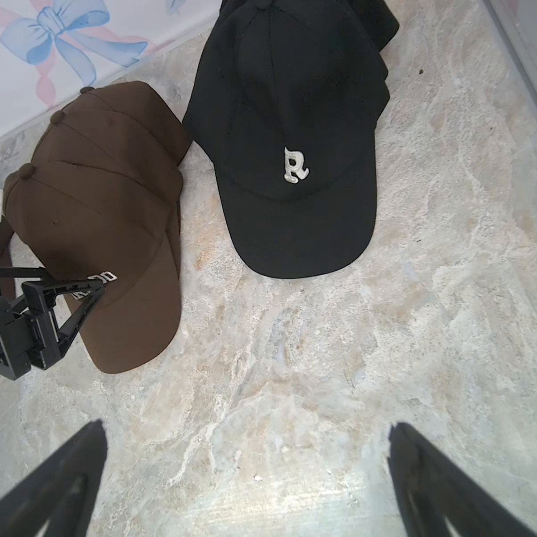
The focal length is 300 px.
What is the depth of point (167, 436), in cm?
36.1
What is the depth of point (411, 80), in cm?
34.0
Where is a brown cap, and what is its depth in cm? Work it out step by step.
Location: (90, 202)
Endpoints: (46, 268), (181, 186)
Size in the image = sqrt((181 - 46)^2 + (268 - 186)^2) = 158 px
Physical size: about 16.6 cm
Depth = focal length * physical size / size in the image = 300 * 16.6 / 158 = 31.5 cm
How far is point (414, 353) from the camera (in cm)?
30.7
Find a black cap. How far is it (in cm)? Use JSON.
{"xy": [290, 90], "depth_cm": 24.5}
